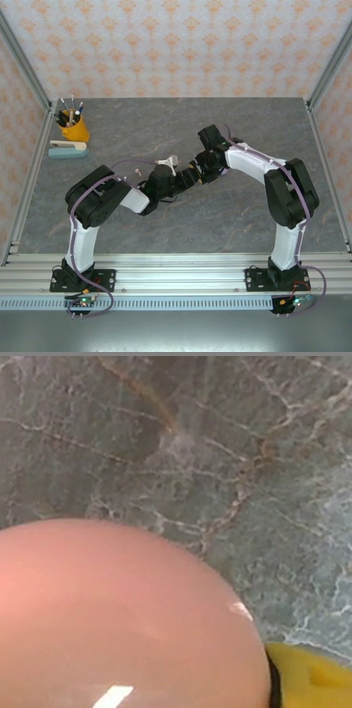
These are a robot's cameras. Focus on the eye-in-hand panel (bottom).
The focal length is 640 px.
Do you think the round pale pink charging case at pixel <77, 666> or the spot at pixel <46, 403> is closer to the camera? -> Measured from the camera, the closer of the round pale pink charging case at pixel <77, 666> and the spot at pixel <46, 403> is the round pale pink charging case at pixel <77, 666>.
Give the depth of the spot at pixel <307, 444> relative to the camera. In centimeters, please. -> The range from the camera to the spot at pixel <307, 444> is 10.7 cm.
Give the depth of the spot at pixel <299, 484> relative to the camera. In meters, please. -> The depth of the spot at pixel <299, 484> is 0.113 m.
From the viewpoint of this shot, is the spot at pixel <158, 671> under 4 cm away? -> Nope
